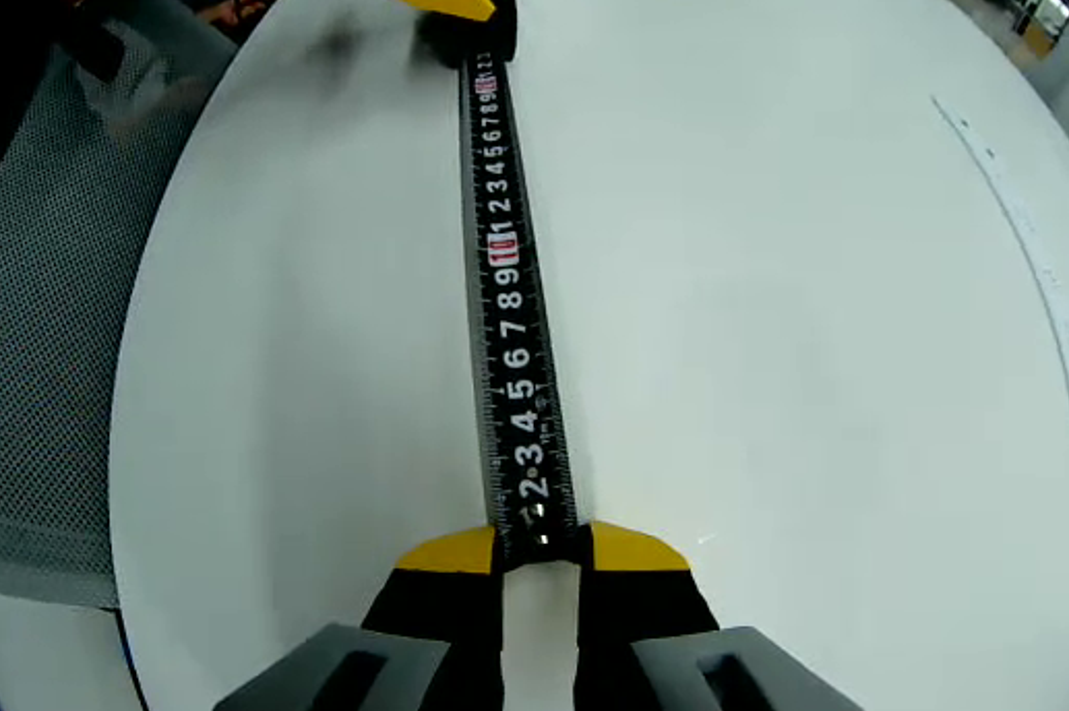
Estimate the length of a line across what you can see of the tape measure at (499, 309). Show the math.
Physical size ≈ 2.1 cm
Edge pixels: (473, 313), (542, 303)
Size in pixels = sqrt((542 - 473)^2 + (313 - 303)^2) = 70 px
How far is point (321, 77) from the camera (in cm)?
20.8
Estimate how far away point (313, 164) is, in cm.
18.1
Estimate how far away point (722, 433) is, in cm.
13.1
